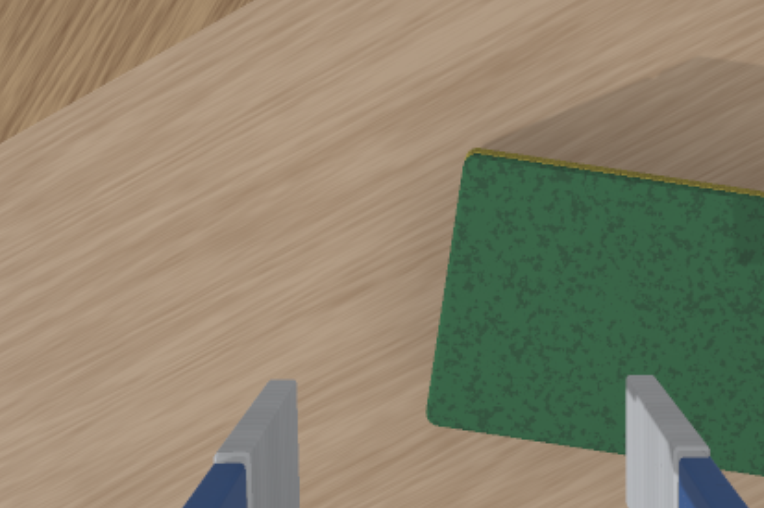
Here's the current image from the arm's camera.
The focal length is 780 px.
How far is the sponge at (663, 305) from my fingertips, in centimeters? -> about 7.1 cm
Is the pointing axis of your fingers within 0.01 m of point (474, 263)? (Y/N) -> N
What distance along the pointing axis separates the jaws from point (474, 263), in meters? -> about 0.047 m
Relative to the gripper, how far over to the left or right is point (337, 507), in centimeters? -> left by 3.8 cm
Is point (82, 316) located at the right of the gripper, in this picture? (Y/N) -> N
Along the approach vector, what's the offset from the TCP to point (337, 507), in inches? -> about 3.3 in
